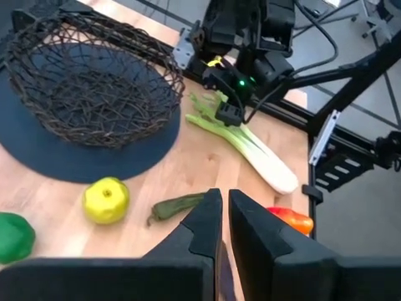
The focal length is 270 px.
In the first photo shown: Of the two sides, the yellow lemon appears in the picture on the left.
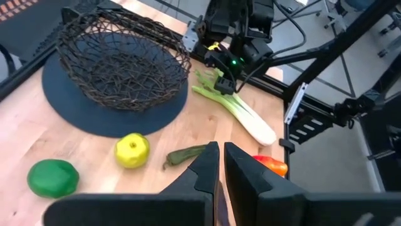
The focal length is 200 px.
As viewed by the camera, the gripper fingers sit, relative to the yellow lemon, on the right.
